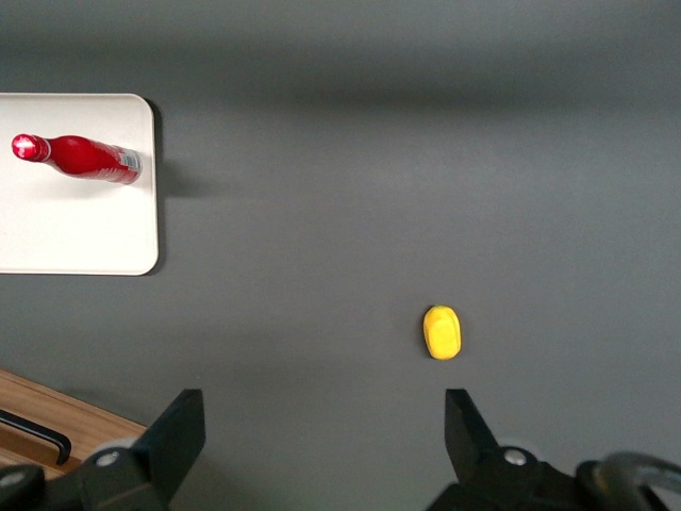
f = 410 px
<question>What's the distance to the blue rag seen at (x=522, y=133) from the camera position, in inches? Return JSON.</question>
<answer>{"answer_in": null}</answer>
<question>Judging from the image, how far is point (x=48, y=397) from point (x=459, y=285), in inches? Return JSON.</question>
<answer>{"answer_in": 25.7}</answer>
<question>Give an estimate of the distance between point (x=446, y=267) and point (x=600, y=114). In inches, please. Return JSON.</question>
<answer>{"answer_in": 12.3}</answer>
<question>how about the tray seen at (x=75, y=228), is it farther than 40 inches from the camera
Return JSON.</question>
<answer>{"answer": false}</answer>
